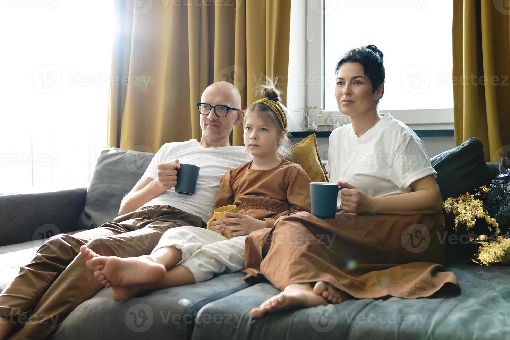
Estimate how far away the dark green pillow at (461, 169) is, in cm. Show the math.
Endpoints: (436, 180), (486, 163)
Actual size ≈ 19.7 cm
Size in the image = √((486 - 436)² + (180 - 163)²) = 53 px
Focal length ≈ 420 px
Distance = focal length × actual size / size in the image = 420 × 19.7 / 53 = 156.1 cm
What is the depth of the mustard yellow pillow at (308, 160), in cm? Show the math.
Endpoints: (311, 134), (323, 182)
Actual size ≈ 21.8 cm
Size in the image = √((323 - 311)² + (182 - 134)²) = 49 px
Distance = focal length × actual size / size in the image = 420 × 21.8 / 49 = 186.9 cm
